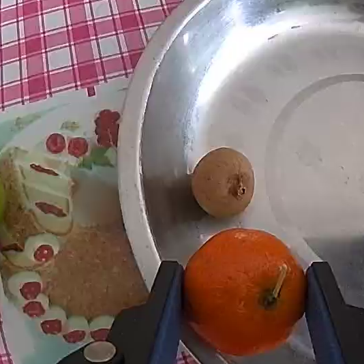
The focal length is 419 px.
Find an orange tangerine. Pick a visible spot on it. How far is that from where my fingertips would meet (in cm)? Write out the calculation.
Where the fingertips would meet: pixel (240, 276), depth ≈ 13.1 cm
Orange tangerine: pixel (244, 290), depth ≈ 10.7 cm
Forward = object depth - fingertip depth = 10.7 - 13.1 = -2.4 cm
Right of the fingertips ≈ 0.1 cm
Down from the fingertips ≈ -0.2 cm
Distance = √(forward² + right² + down²) = √((-2.4)² + 0.1² + (-0.2)²) = 2.4 cm
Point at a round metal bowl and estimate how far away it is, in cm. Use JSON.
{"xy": [243, 26], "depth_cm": 19.6}
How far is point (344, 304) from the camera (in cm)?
9.6
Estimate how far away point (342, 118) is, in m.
0.201
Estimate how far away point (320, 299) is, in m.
0.100
